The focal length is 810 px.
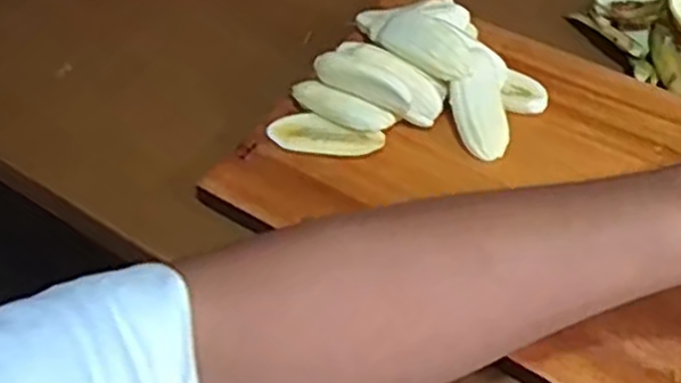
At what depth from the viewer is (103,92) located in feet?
2.386

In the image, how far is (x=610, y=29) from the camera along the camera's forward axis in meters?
0.631

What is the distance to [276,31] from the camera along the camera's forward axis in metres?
0.762

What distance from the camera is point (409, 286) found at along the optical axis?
33.4 centimetres

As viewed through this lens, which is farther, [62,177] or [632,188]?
[62,177]

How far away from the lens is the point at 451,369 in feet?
1.174

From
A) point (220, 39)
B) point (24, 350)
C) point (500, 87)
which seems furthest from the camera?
point (220, 39)

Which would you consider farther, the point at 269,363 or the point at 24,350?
the point at 269,363

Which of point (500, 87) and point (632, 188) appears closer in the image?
point (632, 188)

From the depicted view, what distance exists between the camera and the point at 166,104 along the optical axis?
0.748 metres

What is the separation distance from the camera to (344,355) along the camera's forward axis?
33.8 cm

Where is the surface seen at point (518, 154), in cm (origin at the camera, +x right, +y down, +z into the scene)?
(12.6, -2.6, 56.5)

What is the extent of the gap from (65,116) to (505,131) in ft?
1.266

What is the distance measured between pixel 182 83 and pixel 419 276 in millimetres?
463

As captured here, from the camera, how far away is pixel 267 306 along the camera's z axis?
33.0cm

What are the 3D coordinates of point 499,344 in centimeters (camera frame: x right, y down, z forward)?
(6.9, 6.5, 35.5)

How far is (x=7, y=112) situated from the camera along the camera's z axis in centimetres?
70.9

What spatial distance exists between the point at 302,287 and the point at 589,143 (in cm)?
31.3

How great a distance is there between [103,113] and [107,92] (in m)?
0.022

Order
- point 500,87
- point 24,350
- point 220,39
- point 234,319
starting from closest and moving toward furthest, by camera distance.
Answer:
1. point 24,350
2. point 234,319
3. point 500,87
4. point 220,39

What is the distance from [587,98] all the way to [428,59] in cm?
12.6

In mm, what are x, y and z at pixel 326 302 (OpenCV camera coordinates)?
(-4, 42, 330)

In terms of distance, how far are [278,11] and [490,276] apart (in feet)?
1.600
